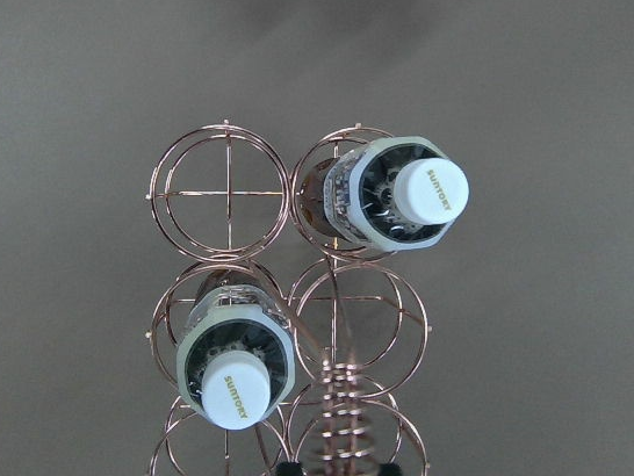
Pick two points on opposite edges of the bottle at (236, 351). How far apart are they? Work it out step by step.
Real size ≈ 6.3 cm
Edges: (184, 331), (294, 374)
Size in the image = √((294 − 184)² + (374 − 331)²) = 118 px
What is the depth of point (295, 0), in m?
0.507
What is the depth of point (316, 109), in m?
0.507
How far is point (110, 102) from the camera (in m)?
0.516
